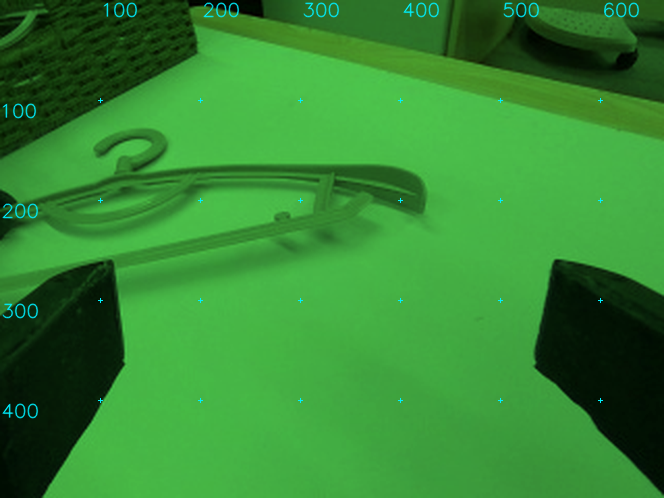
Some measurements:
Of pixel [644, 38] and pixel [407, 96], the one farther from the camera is pixel [644, 38].
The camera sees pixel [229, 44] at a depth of 52.2 centimetres.
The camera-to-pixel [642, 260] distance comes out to 27.7 centimetres.
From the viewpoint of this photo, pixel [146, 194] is 33.4 centimetres away.
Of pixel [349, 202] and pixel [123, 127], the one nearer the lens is pixel [349, 202].
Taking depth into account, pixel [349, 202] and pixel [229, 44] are 34.1 centimetres apart.
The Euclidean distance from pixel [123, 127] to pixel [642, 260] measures 41.2 centimetres.
